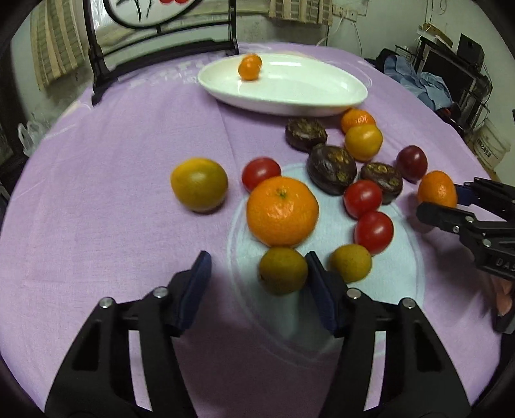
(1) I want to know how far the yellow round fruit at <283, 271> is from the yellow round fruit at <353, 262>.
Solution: ~43 millimeters
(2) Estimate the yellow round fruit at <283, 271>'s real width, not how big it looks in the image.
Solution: ~27 millimeters
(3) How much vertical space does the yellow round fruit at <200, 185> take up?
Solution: ~30 millimeters
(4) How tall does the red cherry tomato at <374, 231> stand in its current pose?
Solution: ~26 millimeters
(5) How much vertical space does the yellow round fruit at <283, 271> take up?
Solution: ~22 millimeters
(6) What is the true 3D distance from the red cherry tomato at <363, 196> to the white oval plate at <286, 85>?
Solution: ~238 millimeters
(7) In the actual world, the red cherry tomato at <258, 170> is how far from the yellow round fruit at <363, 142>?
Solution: ~109 millimeters
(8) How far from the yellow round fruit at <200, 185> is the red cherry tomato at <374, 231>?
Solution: ~118 millimeters
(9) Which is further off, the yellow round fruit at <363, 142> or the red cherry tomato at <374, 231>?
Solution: the yellow round fruit
